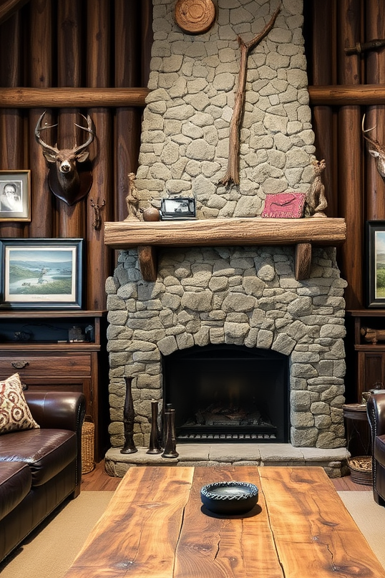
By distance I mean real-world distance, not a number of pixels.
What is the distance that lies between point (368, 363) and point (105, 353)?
237 centimetres

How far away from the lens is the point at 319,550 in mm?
2311

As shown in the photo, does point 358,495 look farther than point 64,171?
No

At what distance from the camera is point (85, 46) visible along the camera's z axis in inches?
241

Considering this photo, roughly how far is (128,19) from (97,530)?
16.4 feet

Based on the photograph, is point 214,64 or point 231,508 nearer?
point 231,508

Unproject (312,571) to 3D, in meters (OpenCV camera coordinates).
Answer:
(0.42, 0.98, 2.13)

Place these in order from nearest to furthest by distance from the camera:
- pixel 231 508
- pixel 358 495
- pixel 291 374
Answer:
1. pixel 231 508
2. pixel 358 495
3. pixel 291 374

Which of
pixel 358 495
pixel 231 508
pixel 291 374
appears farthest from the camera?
pixel 291 374

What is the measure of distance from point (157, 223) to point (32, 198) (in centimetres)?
154

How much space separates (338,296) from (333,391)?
838 millimetres

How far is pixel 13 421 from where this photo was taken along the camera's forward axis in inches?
169

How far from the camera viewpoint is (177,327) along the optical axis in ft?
18.2

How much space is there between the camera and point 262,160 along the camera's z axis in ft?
18.2

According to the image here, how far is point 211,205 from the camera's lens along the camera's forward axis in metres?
5.53

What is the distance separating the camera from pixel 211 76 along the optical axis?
5.65 meters

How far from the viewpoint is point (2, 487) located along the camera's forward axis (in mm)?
3280

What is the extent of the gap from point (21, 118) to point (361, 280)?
3.62m

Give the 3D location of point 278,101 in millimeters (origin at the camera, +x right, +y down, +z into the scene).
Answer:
(780, -1684, 5580)

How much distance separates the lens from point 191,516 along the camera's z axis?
2717 mm

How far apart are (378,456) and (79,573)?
9.10 ft

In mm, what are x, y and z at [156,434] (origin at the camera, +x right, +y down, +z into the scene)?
(-305, 1253, 5399)

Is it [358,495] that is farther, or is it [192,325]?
[192,325]
